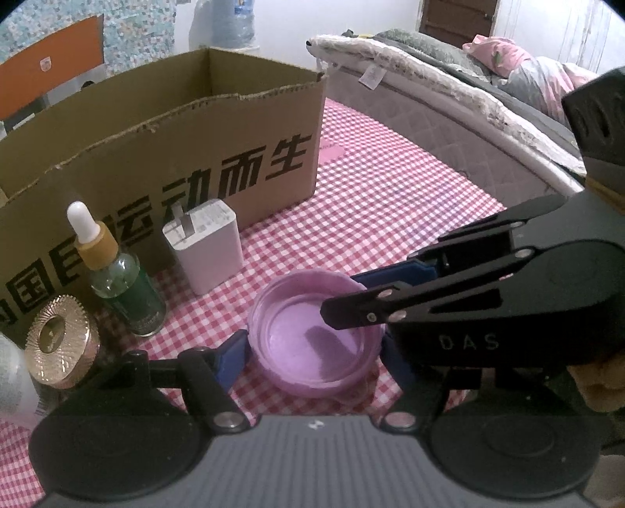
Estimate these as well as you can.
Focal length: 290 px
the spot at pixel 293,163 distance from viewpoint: 21 cm
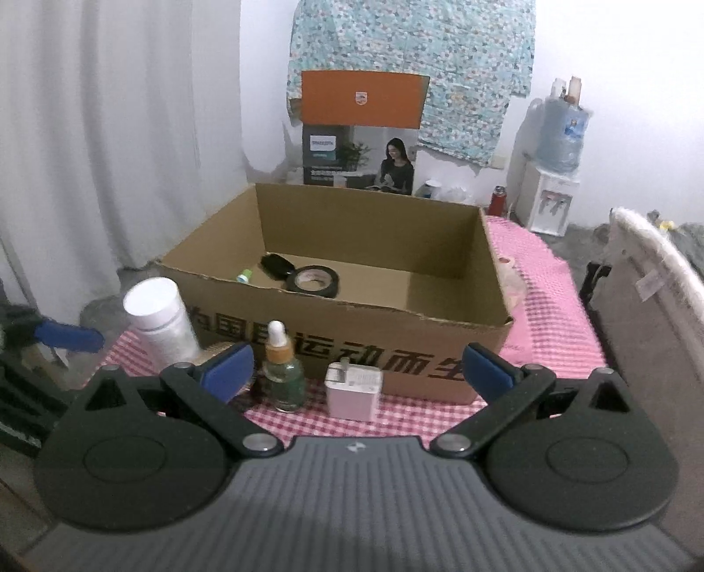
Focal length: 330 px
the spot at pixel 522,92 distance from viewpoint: 144 cm
